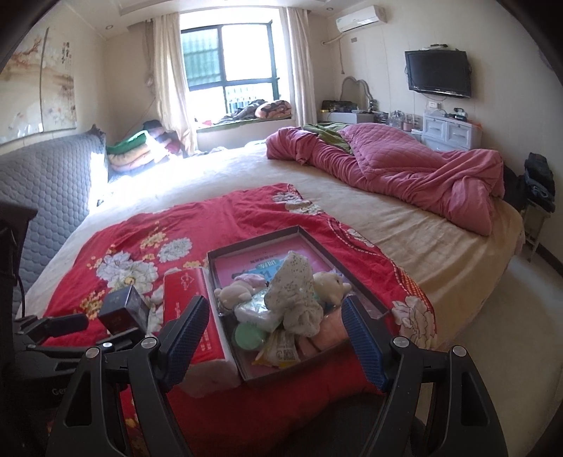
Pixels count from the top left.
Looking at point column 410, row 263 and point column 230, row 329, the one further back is point column 410, row 263.
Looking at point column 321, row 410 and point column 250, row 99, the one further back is point column 250, row 99.
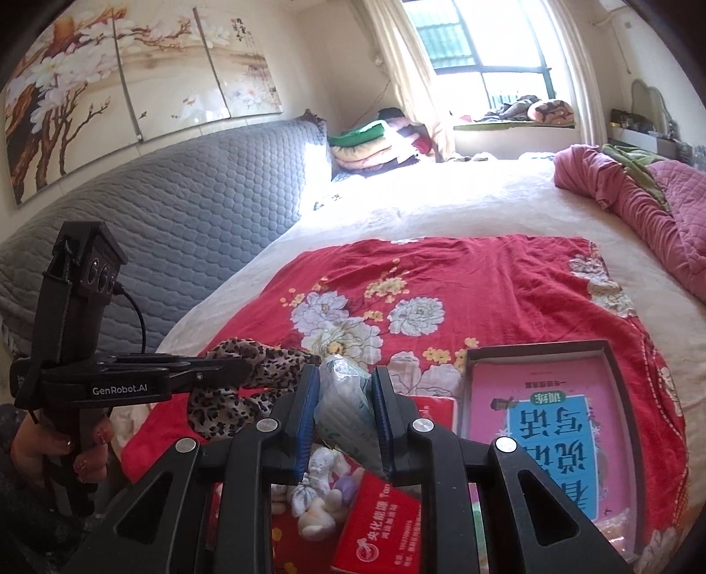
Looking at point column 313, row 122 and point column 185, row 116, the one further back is point column 313, row 122.
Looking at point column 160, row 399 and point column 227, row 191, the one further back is point column 227, row 191.
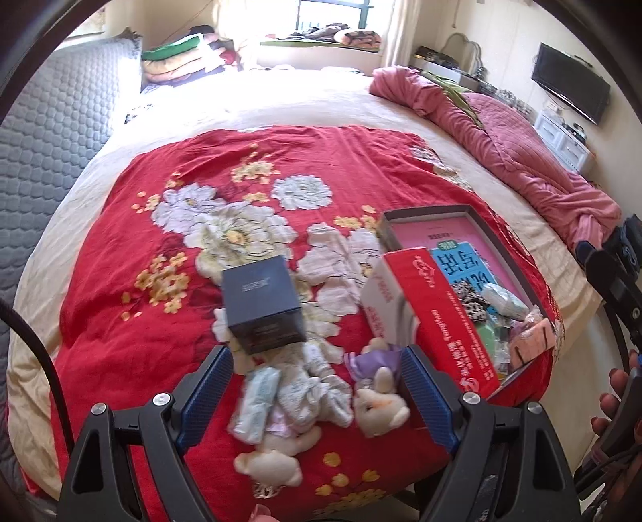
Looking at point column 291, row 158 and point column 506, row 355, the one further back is point column 291, row 158.
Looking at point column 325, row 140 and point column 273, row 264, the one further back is point column 325, row 140.
